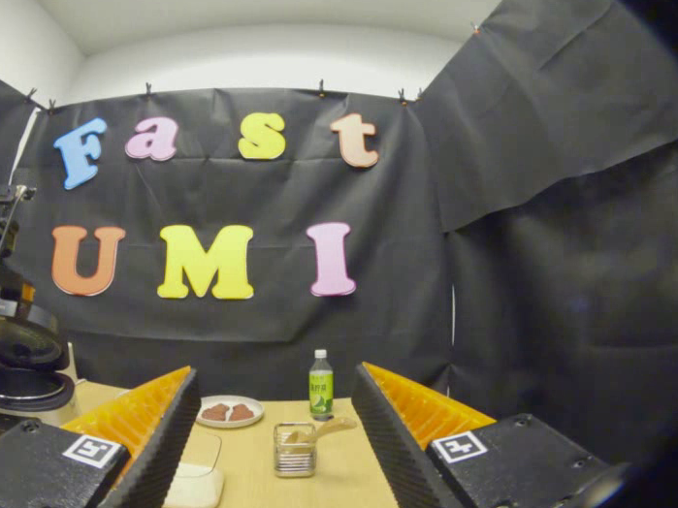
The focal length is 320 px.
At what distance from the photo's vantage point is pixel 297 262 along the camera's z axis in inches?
42.82

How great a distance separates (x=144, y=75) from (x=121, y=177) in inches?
43.64

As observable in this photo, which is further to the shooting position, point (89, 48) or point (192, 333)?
point (89, 48)

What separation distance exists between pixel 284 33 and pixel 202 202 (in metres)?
1.655

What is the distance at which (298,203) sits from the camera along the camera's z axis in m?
1.121

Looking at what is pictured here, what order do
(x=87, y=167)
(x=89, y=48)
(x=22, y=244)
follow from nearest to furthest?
(x=22, y=244) → (x=87, y=167) → (x=89, y=48)

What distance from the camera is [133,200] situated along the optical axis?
3.137ft

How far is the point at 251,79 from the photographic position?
4.106 ft

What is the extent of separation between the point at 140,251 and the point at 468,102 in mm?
1339

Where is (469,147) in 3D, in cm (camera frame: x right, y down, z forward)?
(48.4, -41.0, 97.7)

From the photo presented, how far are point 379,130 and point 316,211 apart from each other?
513mm

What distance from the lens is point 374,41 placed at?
173.7cm

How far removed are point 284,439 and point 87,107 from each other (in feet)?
5.220

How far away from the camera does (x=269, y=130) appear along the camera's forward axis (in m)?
1.148

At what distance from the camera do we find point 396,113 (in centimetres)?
127.1

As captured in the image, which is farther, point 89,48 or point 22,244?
point 89,48

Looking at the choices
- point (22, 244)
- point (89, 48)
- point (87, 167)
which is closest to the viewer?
point (22, 244)

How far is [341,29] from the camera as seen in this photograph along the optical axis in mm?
1723

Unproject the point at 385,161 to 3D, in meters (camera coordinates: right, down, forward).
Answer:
(0.201, -0.416, 1.203)

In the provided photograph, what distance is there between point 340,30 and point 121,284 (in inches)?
90.72

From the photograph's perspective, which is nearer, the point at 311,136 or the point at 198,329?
the point at 198,329

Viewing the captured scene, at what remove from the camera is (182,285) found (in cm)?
97.4

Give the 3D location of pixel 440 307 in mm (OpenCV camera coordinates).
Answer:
(383, 220, 1095)
